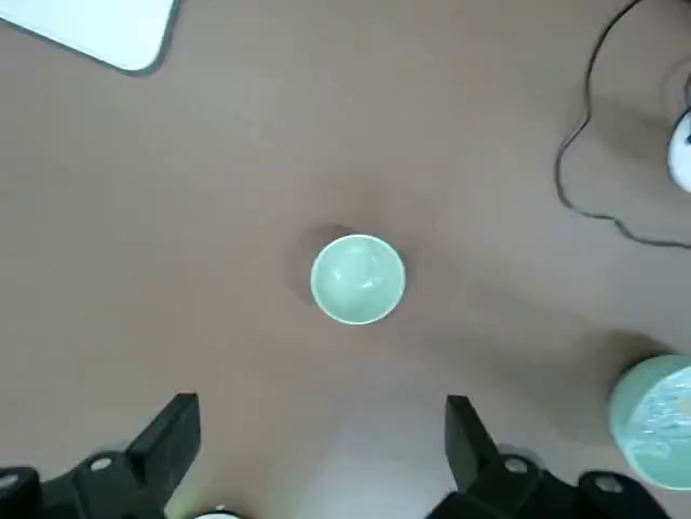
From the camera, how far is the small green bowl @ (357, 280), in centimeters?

roughly 58.7cm

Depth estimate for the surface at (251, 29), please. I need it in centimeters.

roughly 52.1cm

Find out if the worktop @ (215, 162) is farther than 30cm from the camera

yes

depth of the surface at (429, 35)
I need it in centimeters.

roughly 53.1cm

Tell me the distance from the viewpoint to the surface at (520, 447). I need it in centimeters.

roughly 67.1cm

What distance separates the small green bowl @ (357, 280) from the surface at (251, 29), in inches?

roughly 13.8in

